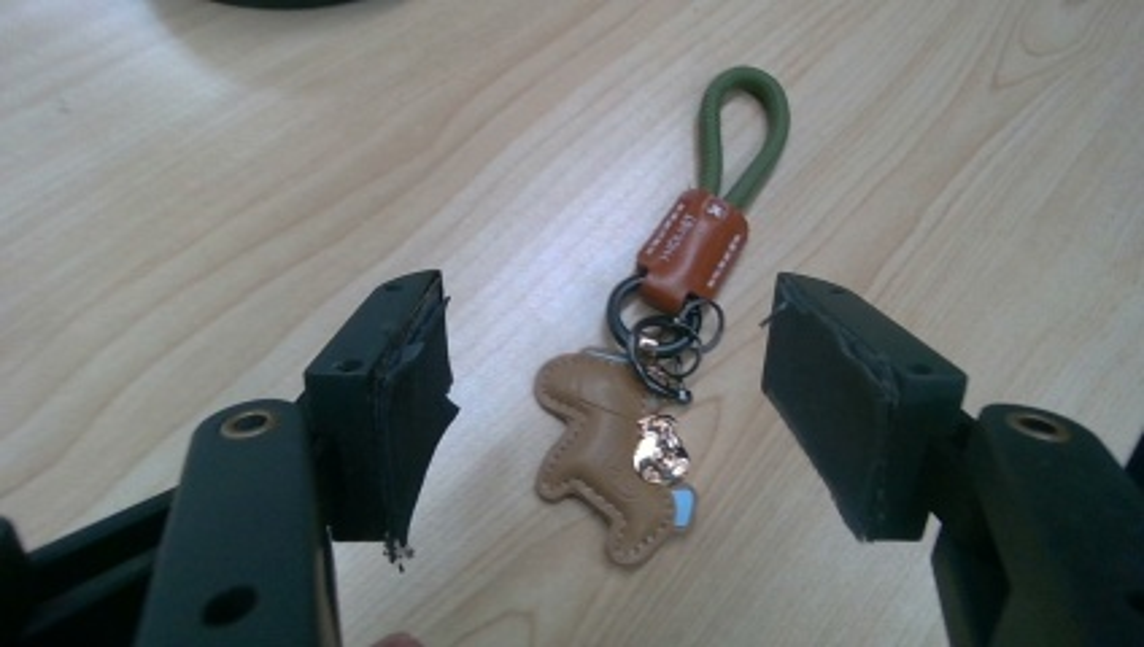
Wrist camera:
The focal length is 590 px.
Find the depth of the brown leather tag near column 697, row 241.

176 mm

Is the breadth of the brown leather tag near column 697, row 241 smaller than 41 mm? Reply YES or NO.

YES

